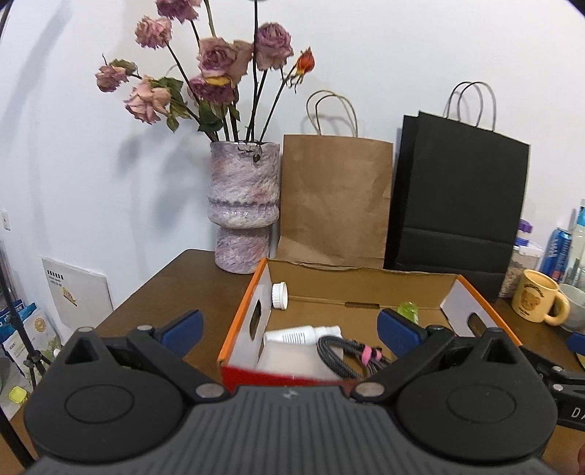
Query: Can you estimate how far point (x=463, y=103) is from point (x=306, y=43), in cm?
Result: 35.2 centimeters.
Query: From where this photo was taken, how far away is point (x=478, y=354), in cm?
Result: 6.7 centimeters.
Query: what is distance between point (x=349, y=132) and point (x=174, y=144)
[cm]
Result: 38.8 centimeters.
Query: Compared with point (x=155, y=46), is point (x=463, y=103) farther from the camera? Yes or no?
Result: Yes.
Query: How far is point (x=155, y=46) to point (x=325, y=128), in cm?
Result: 36.8 centimeters.
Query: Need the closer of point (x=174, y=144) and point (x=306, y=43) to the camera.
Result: Point (x=306, y=43).
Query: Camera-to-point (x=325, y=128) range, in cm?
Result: 50.5 centimeters.
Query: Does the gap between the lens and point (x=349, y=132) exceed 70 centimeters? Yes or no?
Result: No.
